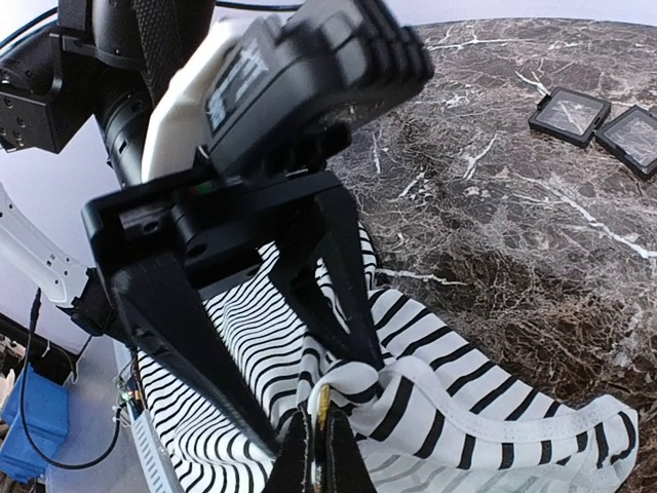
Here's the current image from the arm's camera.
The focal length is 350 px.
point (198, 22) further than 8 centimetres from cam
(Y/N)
Y
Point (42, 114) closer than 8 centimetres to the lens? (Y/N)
N
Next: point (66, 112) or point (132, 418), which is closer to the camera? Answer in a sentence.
Point (66, 112) is closest.
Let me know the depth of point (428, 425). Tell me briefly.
Approximately 11.2 centimetres.
